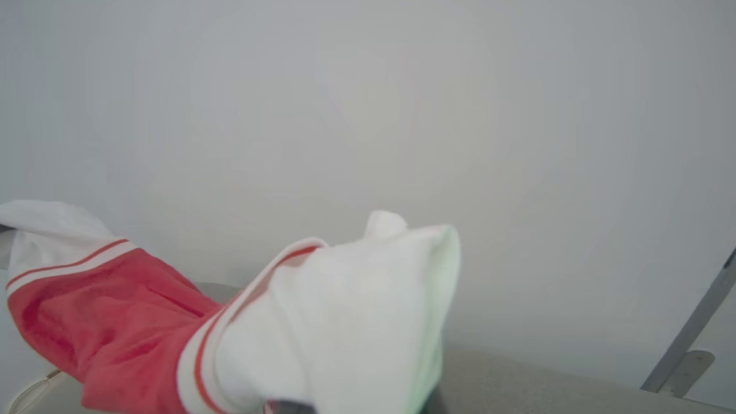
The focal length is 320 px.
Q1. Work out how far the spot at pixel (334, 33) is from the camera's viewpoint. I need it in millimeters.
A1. 450

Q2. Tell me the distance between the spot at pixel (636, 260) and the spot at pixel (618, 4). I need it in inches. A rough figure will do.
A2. 13

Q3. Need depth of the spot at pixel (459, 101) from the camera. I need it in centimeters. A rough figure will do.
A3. 44

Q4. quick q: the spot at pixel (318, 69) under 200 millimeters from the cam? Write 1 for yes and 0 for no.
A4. 0

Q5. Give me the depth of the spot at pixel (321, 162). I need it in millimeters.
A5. 563

